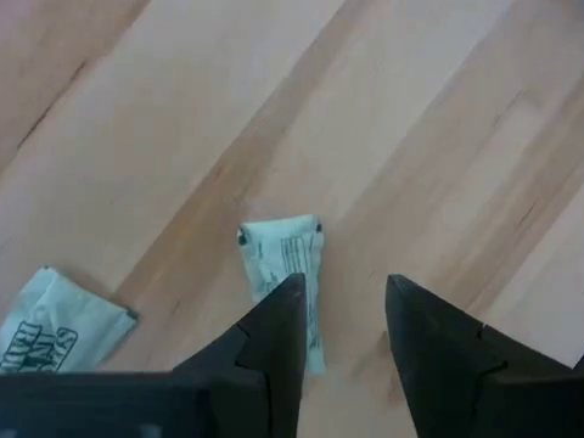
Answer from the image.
- What's farther from the viewpoint: the spot at (x=359, y=197) or the spot at (x=285, y=325)?
- the spot at (x=359, y=197)
- What's the z-distance of the spot at (x=71, y=267) from the camera? Round it. Spell it out.
- five inches
- Straight-line distance, the spot at (x=276, y=43) to the spot at (x=71, y=267)? Round it. Spell it out.
- four inches
